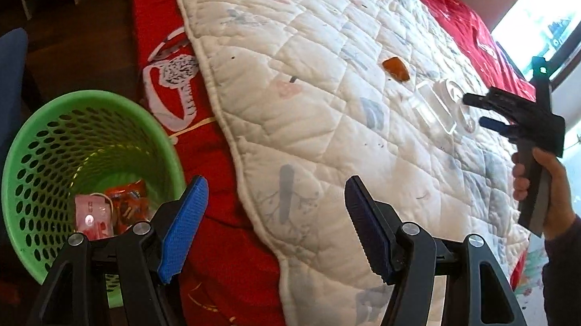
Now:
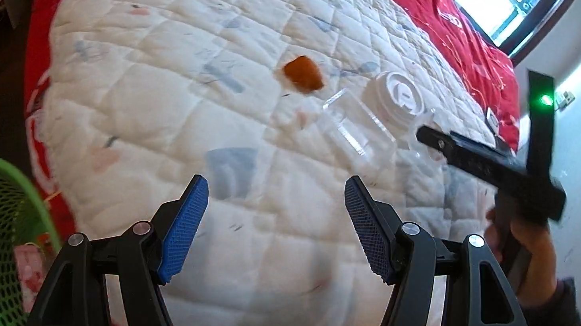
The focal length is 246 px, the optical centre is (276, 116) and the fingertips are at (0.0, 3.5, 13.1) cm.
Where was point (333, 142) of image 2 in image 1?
[418, 115]
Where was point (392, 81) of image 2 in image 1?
[450, 85]
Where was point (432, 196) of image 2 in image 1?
[478, 166]
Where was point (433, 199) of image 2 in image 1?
[478, 168]
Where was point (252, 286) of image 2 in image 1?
[391, 186]
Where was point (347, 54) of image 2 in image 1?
[418, 62]
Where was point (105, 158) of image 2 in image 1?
[290, 89]
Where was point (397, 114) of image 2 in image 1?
[454, 107]
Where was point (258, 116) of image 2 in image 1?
[377, 87]
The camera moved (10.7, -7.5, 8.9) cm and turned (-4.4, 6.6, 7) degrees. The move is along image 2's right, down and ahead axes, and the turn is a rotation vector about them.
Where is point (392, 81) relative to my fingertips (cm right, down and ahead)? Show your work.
Same point in image 1: (450, 85)
Lens distortion: too large to triangulate
Depth by eye ≈ 30.8 cm
Right of the camera ≈ 15.9 cm
Down from the camera ≈ -4.8 cm
Offset = (right, down, depth) - fingertips = (15.9, -4.8, 30.8) - (0.0, 3.5, 13.1) = (15.9, -8.3, 17.7) cm
If I closed now, would that point be between the fingertips? no
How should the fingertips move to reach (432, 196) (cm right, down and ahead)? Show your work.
Same point in image 1: (478, 166)
Lens distortion: too large to triangulate
Depth by eye ≈ 23.7 cm
Right of the camera ≈ 18.5 cm
Down from the camera ≈ 9.5 cm
Offset = (right, down, depth) - fingertips = (18.5, 9.5, 23.7) - (0.0, 3.5, 13.1) = (18.5, 6.0, 10.6) cm
If I closed now, would that point be between the fingertips? no
